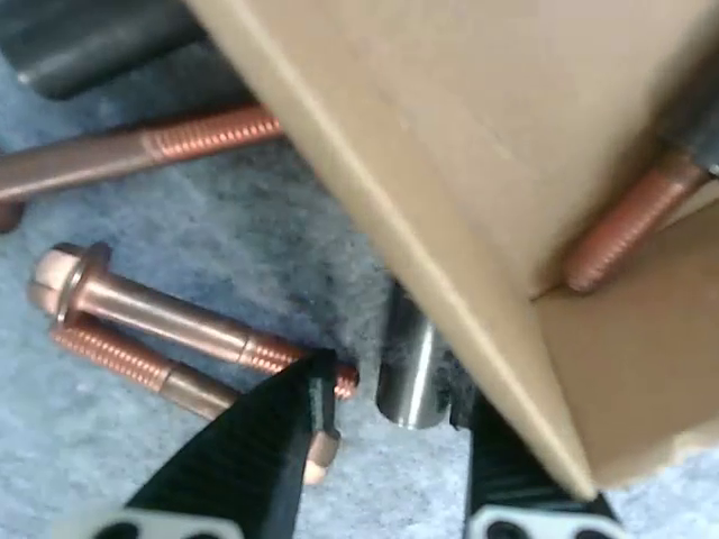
depth check: point x=96, y=384 vs point x=539, y=202, which is farther point x=96, y=384
Estimate how far from the lens the grey sleeve at pixel x=410, y=359 is. Report lengths in inches. Leave out the unit. 4.5
Which is closer to where the photo was taken from, point x=30, y=243 or point x=469, y=93? point x=469, y=93
What's the distance from my viewpoint to point x=396, y=372? Report lengths in inches. Leave out the unit. 4.6
What's the depth of point x=140, y=308 in this frame? Report lengths in inches. Leave out the unit. 4.3
Judge whether point x=2, y=227 lies more than 2 in away from the camera. Return a boolean. true
How far is point x=96, y=384 away from the grey sleeve at pixel x=410, y=359? Report lengths in inches. Leave out the unit. 3.2
